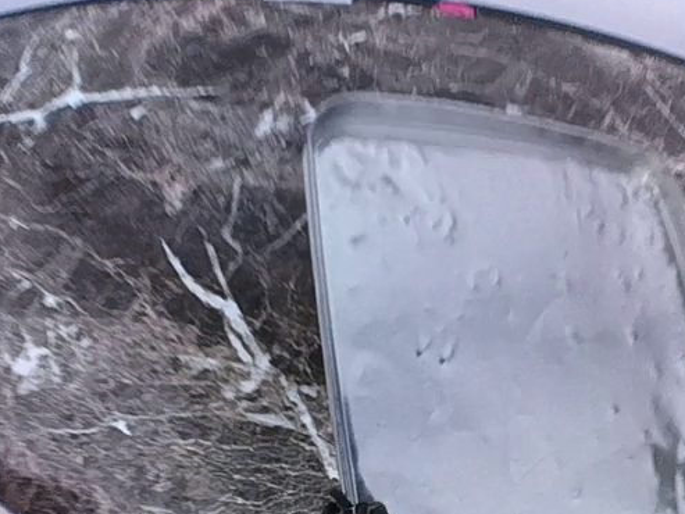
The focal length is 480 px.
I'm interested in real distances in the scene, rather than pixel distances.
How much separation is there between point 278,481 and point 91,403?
93 millimetres

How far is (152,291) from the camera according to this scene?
0.669 ft

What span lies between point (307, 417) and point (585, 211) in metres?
0.14

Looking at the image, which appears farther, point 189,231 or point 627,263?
point 189,231

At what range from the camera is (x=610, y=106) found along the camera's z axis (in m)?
0.22

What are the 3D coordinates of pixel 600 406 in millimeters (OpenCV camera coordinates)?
(101, 58, 161)

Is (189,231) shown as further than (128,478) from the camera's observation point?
Yes

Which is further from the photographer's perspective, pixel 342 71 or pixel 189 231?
pixel 342 71

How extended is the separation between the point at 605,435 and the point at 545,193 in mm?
103

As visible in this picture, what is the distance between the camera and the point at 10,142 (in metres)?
0.25

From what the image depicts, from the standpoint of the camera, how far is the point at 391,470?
0.536 ft

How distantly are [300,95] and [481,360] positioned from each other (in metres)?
0.15

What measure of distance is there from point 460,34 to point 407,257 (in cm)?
14.2

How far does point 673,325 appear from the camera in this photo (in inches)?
6.63

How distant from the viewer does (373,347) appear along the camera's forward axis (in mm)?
179

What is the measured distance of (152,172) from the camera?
0.23 m

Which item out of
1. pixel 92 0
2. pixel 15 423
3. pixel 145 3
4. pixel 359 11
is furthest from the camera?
pixel 92 0

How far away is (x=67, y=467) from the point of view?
7.03 inches

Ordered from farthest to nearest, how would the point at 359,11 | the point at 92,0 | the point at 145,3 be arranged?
the point at 92,0, the point at 145,3, the point at 359,11

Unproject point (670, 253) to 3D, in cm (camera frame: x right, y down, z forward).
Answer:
(14.7, -0.3, 18.0)

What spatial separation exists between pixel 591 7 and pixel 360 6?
14.7 centimetres

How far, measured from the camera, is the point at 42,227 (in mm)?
222

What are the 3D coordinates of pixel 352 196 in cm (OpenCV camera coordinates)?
(0.4, -2.5, 19.9)
